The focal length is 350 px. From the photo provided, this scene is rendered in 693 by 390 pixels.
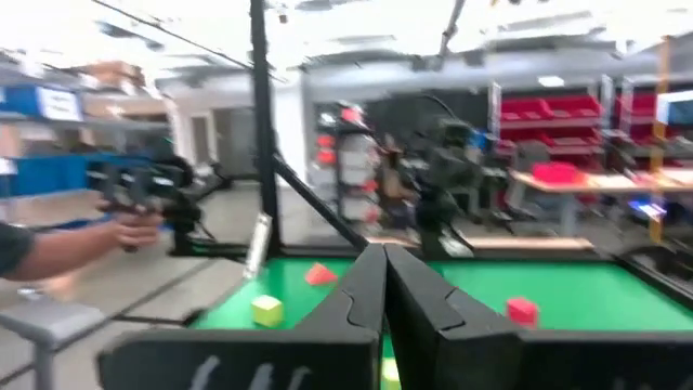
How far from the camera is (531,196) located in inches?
132.99

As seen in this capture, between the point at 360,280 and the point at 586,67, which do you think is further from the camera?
the point at 586,67

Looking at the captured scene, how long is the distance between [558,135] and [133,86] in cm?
426.5

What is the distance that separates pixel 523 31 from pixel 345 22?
6.919 feet

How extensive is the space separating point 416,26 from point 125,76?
3.24 meters

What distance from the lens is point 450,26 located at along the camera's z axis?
4.16 meters

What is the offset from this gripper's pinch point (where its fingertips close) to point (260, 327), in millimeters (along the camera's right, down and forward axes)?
(-135, 164, 383)

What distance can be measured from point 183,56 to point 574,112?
465.3cm

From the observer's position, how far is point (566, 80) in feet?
13.34

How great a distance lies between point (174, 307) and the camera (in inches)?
93.79

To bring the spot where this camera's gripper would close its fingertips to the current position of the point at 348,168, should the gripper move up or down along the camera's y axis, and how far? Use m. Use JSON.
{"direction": "up", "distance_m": 0.284}

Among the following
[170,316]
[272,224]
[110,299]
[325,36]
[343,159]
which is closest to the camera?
[272,224]

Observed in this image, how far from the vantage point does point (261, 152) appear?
0.77 meters

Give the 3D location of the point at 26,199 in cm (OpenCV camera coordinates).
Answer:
(-215.4, 1.0, 231.6)

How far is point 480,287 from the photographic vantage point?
0.60 meters

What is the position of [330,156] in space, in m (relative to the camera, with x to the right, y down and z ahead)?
(-0.161, -0.367, 3.094)

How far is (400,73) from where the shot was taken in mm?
4462

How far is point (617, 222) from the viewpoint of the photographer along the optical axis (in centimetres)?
370.6

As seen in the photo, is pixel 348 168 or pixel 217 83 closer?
pixel 348 168

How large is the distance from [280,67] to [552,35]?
128.98 inches

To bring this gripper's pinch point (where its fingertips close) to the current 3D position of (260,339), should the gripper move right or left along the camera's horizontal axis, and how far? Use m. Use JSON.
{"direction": "left", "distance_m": 0.019}

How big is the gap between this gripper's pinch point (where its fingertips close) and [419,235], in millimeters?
656

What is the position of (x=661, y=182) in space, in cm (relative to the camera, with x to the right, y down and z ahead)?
(192.2, -9.7, 213.7)

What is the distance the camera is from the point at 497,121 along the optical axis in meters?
3.95

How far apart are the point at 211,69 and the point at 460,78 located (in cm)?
313.8

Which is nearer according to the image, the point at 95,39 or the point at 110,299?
the point at 110,299

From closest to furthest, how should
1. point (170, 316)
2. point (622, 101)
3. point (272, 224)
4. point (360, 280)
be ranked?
point (360, 280), point (272, 224), point (170, 316), point (622, 101)
